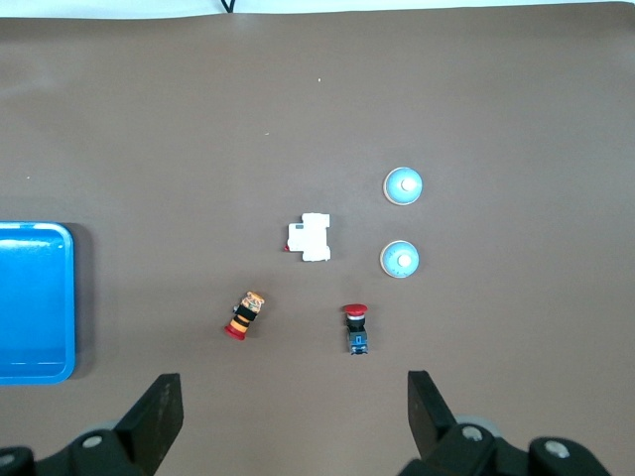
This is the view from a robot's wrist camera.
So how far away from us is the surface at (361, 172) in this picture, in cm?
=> 66 cm
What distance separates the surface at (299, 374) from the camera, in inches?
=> 26 in
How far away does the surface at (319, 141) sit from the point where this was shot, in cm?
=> 65 cm
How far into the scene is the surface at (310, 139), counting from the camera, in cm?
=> 65 cm
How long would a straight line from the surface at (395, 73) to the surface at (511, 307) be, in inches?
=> 18 in
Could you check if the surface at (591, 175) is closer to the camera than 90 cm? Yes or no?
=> Yes
